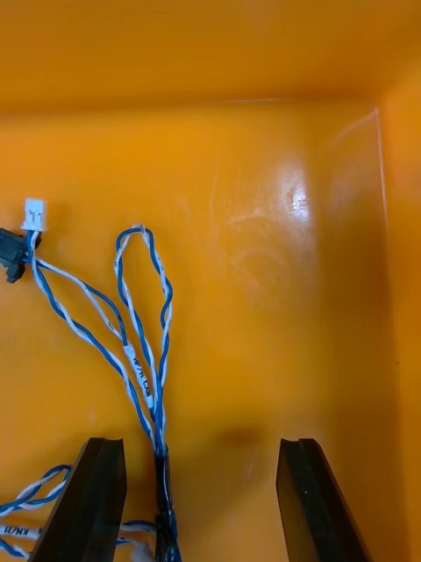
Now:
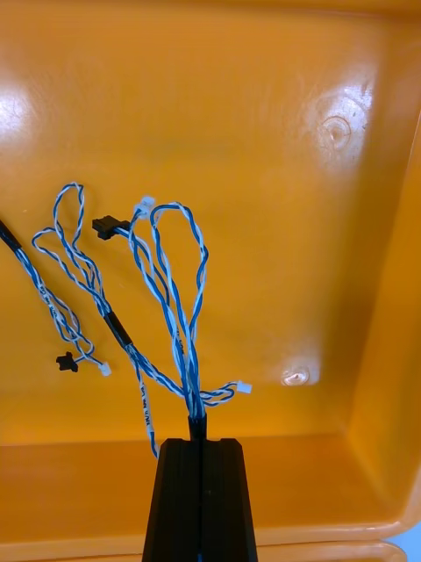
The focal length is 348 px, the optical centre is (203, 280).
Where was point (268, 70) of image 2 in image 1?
[126, 196]
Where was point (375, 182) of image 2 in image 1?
[353, 336]
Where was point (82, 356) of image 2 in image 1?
out of view
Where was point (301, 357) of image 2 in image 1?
out of view
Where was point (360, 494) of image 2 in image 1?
out of view
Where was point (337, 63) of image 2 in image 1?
[240, 169]
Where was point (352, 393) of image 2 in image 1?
out of view
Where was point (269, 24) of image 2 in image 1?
[112, 128]
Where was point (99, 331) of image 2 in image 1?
out of view
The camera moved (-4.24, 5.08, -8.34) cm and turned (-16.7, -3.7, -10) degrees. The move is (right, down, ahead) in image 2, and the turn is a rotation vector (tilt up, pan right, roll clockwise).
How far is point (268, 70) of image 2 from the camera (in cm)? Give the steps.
In image 1: (126, 196)
Lens distortion: small
With the camera's turn undone = (126, 196) rotated by (16.7, 3.7, 10) degrees = (168, 67)
Parallax in x = 168 - 268 = -100 px
Pixels from centre = 168 - 203 = -35 px
Depth = (focal length * move right - pixels from centre * move ahead) / parallax = (348 * (-4.24) - (-35) * (-8.34)) / (-100) = (-1475.52 - 291.9) / (-100) = -1767.42 / (-100) = 17.7 cm
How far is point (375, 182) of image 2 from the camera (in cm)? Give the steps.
In image 1: (353, 336)
Lens distortion: small
With the camera's turn undone = (353, 336) rotated by (16.7, 3.7, 10) degrees = (375, 262)
Parallax in y = 262 - 182 = 80 px
Pixels from centre = 262 - 280 = -18 px
Depth = (focal length * move down - pixels from centre * move ahead) / parallax = (348 * 5.08 - (-18) * (-8.34)) / 80 = (1767.84 - 150.12) / 80 = 1617.72 / 80 = 20.2 cm
